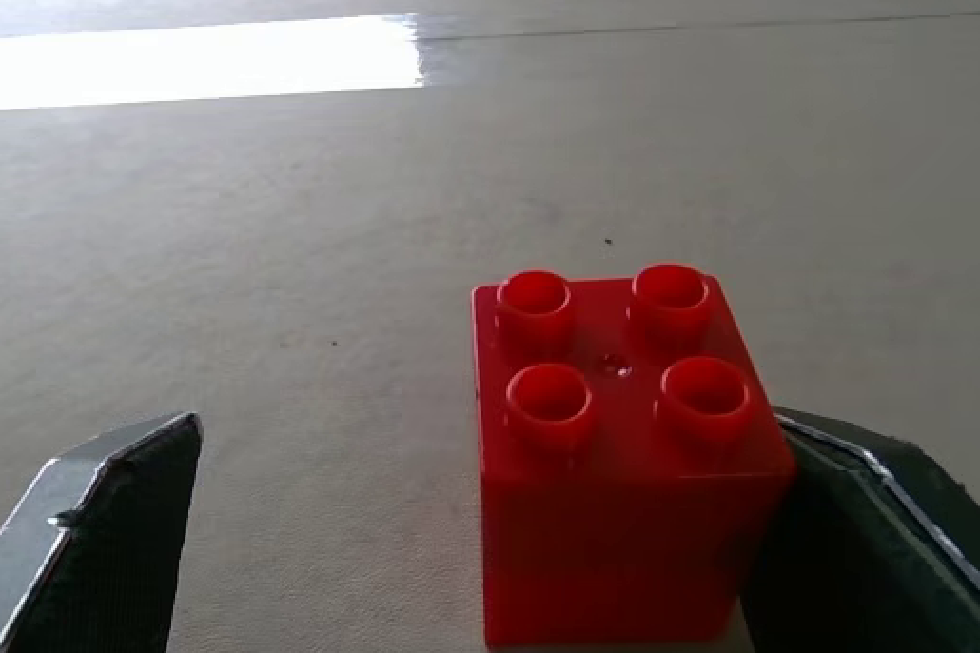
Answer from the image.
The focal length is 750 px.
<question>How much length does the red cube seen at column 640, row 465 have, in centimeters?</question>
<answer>Around 4.5 centimeters long.</answer>
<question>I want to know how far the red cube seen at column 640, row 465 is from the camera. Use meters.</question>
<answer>It's about 0.074 meters away.</answer>
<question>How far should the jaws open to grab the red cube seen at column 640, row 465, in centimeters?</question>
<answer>I'd put it at 3.1 centimeters.</answer>
